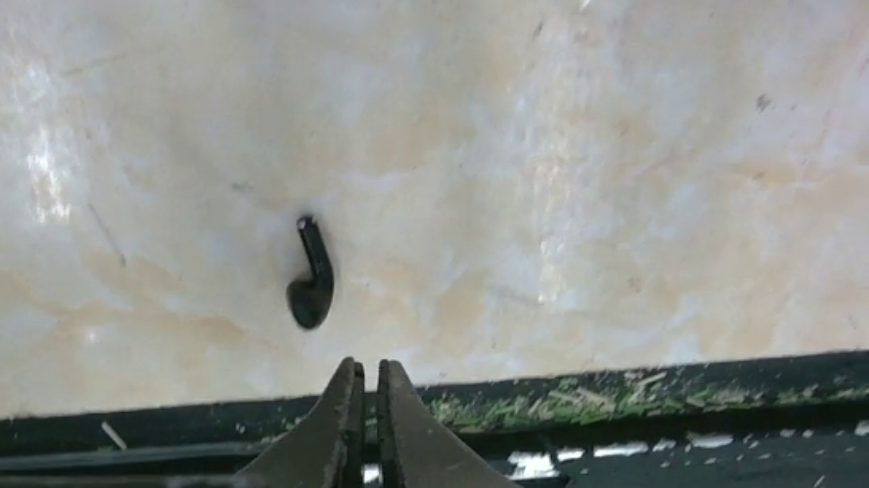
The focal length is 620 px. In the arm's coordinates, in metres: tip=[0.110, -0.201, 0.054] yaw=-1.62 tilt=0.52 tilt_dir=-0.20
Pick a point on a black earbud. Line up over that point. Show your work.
Black earbud: at (307, 293)
Going straight down, the gripper lands at: (360, 303)
Error right in the image ≈ -0.015 m
Error up in the image ≈ 0.004 m
Image right, in the arm's axes = (cos(yaw), sin(yaw)) = (cos(-1.62), sin(-1.62)) = (-0.049, -0.999)
Image up, in the arm's axes = (-sin(yaw), cos(yaw)) = (0.999, -0.049)
Move = error right × image right + error up × image up = -0.015 × (-0.049, -0.999) + 0.004 × (0.999, -0.049) = (0.005, 0.015) m
New position = tip + move = (0.110, -0.201) + (0.005, 0.015) = (0.115, -0.186) m
Distance to move = √(0.005² + 0.015²) = 0.016 m
Lined up already (within 0.02 m)? 0.016 < 0.02, so yes
